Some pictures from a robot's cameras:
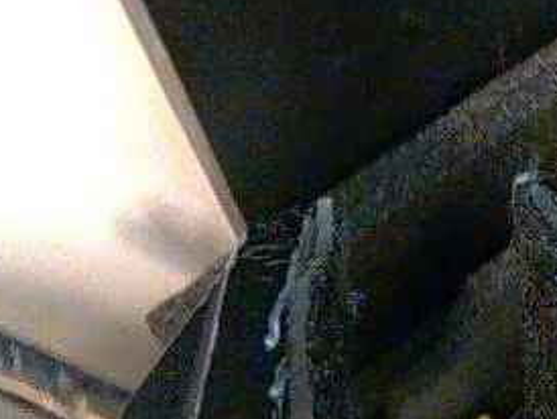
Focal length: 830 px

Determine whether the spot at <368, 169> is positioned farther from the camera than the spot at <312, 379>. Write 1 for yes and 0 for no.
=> 1
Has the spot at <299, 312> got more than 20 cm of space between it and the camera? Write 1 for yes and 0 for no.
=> 0
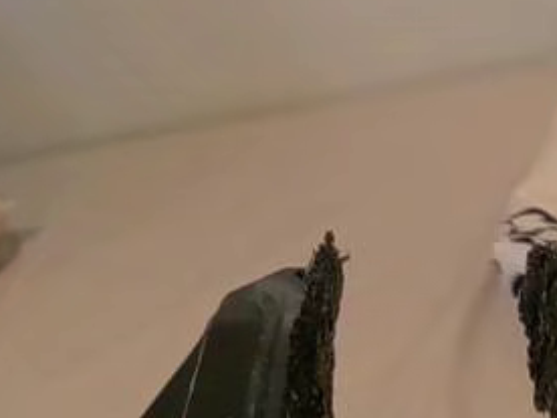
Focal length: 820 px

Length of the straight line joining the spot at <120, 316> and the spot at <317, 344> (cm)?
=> 82.7
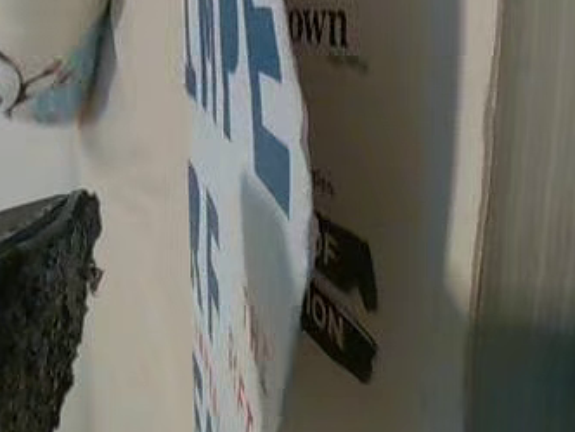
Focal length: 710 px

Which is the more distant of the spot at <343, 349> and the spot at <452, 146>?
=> spot at <343, 349>
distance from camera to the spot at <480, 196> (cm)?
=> 8.1
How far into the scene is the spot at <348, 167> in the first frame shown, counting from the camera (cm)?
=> 35.9
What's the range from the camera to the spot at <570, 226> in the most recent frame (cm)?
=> 8.4
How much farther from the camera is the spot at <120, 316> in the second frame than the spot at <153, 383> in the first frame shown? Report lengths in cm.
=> 81.5
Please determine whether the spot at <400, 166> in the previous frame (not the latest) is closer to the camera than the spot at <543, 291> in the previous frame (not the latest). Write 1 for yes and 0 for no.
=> 0
